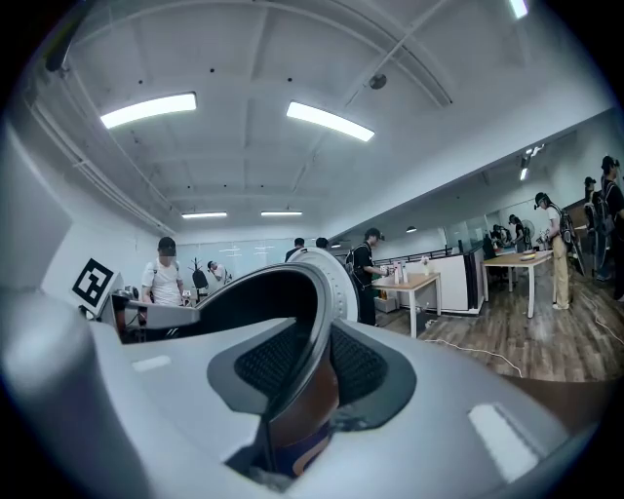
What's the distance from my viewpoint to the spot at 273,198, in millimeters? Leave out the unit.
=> 4692
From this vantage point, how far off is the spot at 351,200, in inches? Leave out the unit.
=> 154.0
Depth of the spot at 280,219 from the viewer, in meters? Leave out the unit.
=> 5.383
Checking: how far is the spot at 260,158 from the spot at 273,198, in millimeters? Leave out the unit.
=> 1757
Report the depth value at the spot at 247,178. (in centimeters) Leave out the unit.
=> 360.6
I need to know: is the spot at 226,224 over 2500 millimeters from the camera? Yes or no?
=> yes
